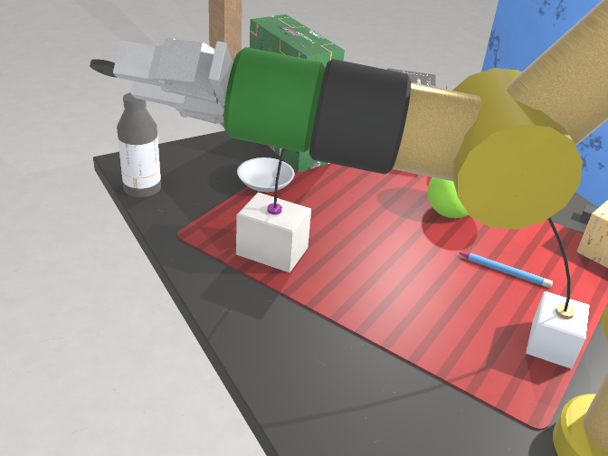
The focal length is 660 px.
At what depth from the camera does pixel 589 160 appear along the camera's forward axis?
1.231 m

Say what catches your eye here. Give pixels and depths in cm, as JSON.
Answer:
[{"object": "bottle", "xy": [138, 148], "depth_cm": 92.1}, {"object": "pen", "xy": [508, 270], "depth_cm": 87.4}, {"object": "bowl", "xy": [265, 174], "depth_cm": 103.0}]

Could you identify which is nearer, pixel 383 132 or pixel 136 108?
pixel 383 132

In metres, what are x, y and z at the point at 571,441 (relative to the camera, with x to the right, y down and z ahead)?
(0.258, 0.207, 0.632)

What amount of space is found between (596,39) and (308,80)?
6.71 inches

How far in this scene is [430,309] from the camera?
2.666 ft

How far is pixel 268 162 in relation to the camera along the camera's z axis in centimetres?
103.5

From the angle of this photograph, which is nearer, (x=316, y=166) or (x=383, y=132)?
(x=383, y=132)

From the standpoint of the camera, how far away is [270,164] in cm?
103.5

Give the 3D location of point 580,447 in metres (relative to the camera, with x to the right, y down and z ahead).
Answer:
(0.264, 0.210, 0.625)

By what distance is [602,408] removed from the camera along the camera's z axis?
2.008 ft

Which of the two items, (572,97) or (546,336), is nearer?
(572,97)

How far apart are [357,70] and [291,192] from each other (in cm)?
59.5

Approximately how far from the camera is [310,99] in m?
0.404

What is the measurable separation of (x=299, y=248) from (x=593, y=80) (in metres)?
0.517

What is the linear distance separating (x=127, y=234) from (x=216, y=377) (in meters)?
0.732

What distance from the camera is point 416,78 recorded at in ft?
3.632

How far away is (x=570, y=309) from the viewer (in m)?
0.744
